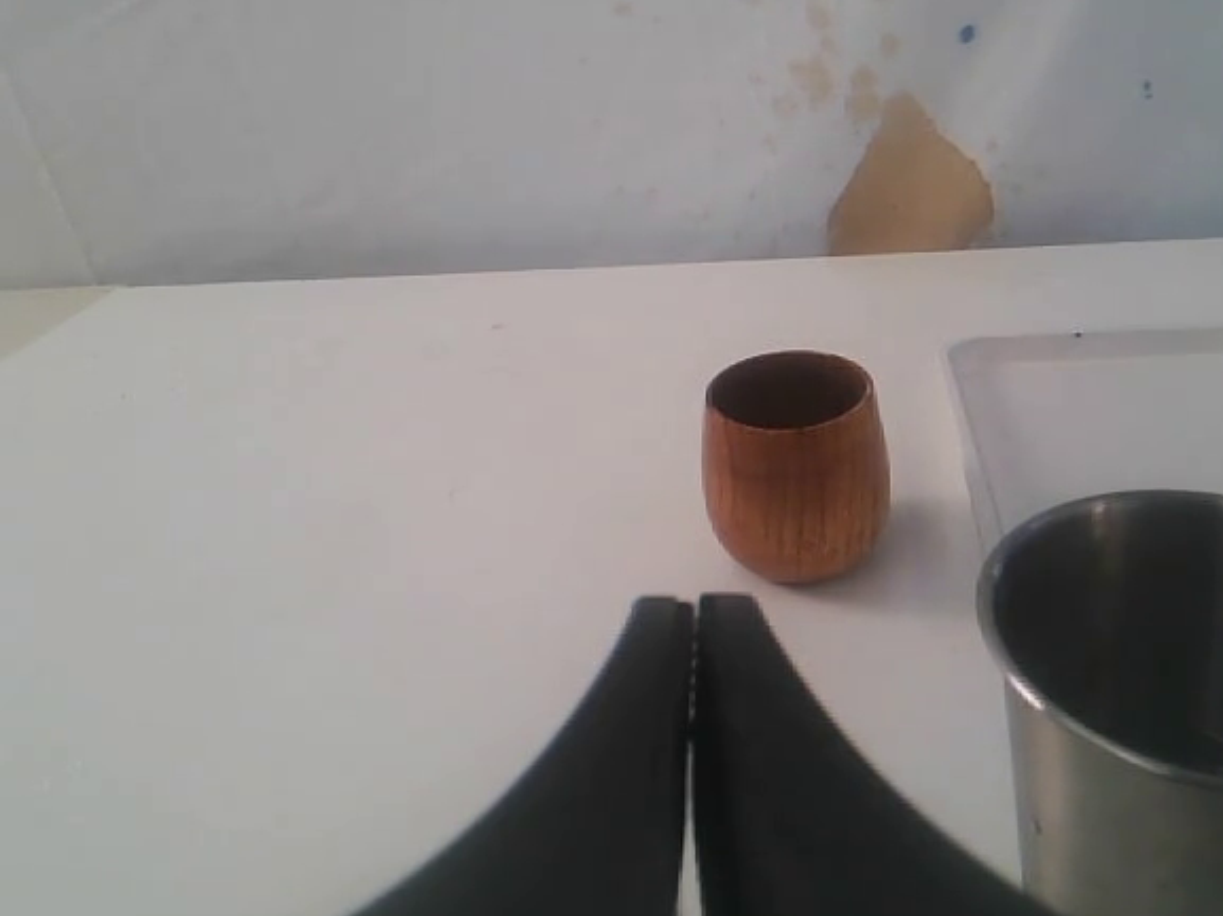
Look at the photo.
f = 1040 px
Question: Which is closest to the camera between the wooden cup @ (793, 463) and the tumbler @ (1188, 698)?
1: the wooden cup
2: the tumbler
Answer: 2: the tumbler

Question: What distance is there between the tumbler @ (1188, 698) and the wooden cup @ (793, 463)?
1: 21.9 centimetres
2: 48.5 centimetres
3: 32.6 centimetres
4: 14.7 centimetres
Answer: 4: 14.7 centimetres

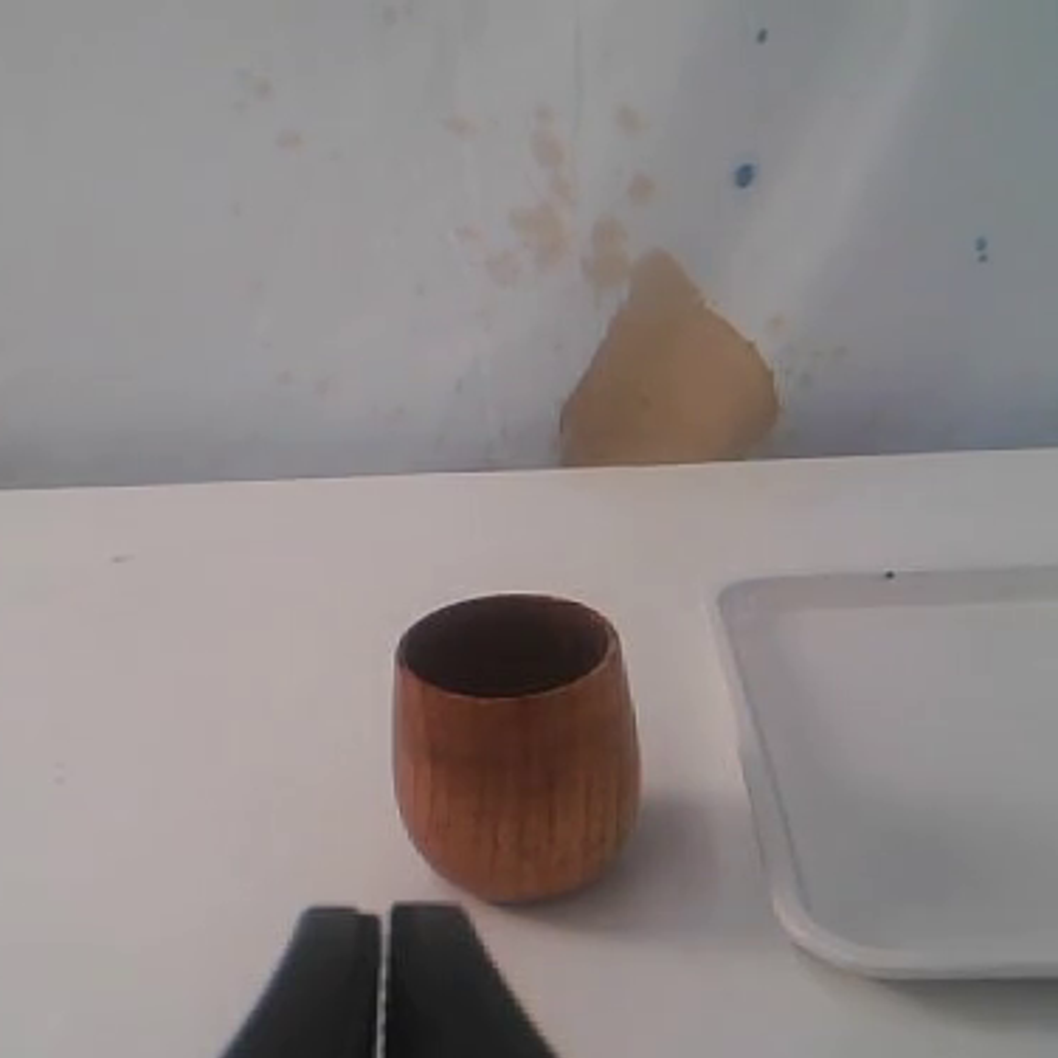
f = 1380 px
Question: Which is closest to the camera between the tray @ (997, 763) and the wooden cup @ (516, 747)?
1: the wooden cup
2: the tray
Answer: 1: the wooden cup

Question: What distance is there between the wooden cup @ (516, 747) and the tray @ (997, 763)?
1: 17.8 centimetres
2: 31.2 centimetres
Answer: 1: 17.8 centimetres

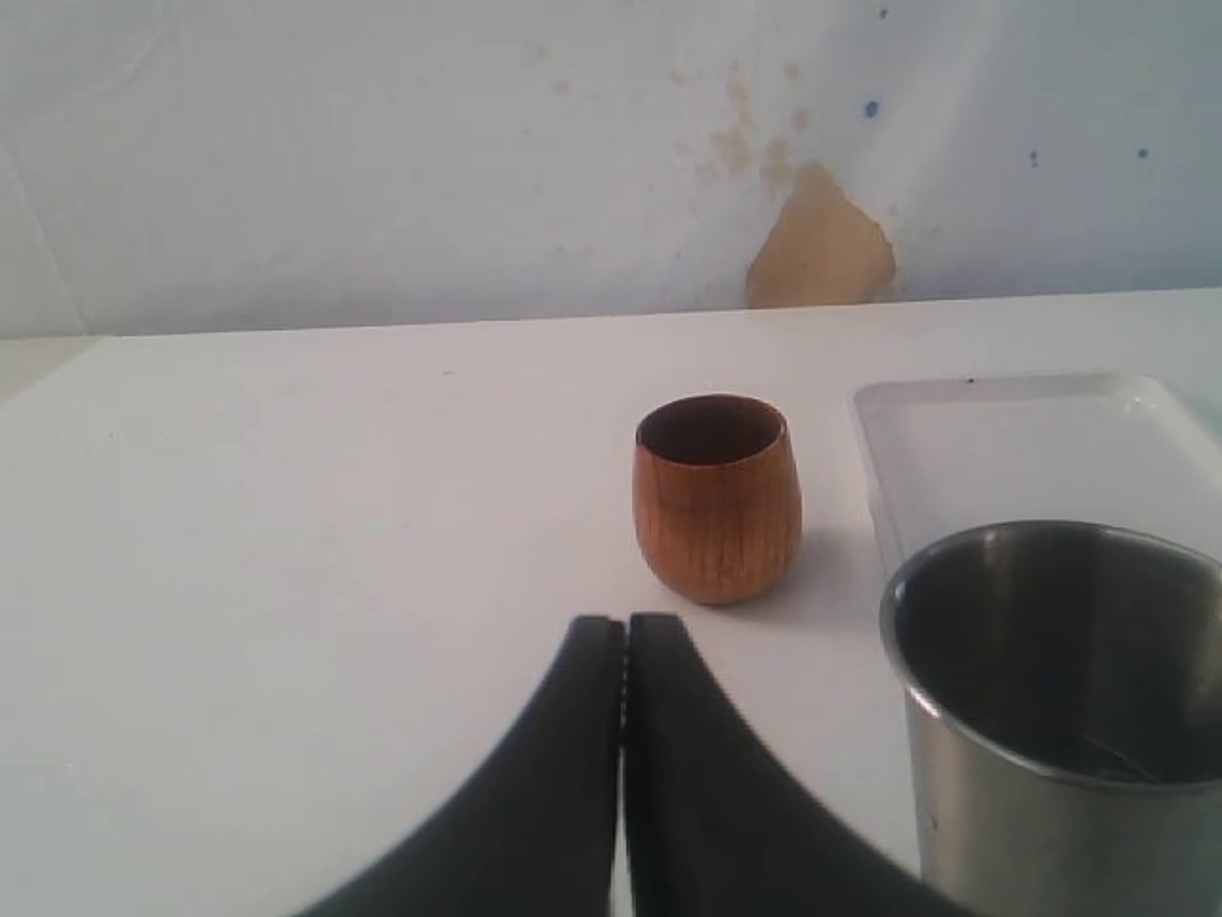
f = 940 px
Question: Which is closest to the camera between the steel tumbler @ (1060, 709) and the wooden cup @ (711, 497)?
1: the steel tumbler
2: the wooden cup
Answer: 1: the steel tumbler

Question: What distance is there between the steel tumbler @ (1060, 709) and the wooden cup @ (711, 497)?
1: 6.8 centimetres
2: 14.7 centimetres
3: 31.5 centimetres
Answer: 2: 14.7 centimetres

